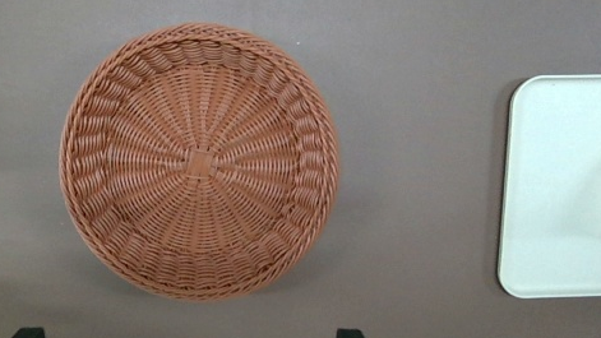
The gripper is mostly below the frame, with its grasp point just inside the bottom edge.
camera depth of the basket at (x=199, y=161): 565 millimeters
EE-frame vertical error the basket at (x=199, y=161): up 5 millimeters
